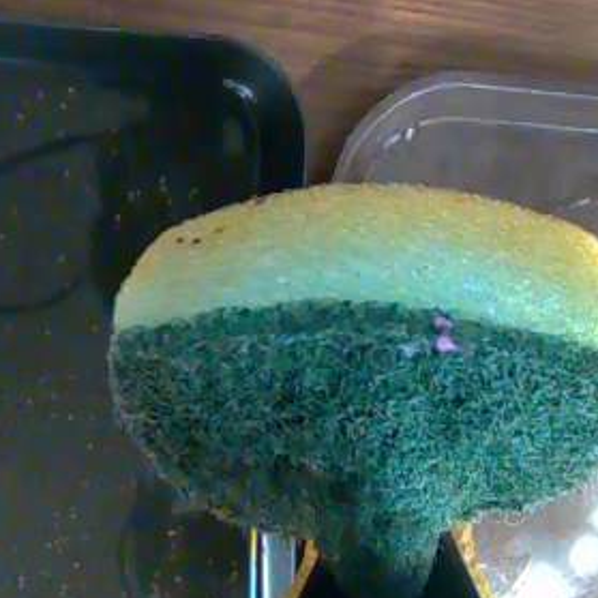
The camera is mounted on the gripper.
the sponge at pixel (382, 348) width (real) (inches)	2.1
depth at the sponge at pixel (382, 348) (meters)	0.070
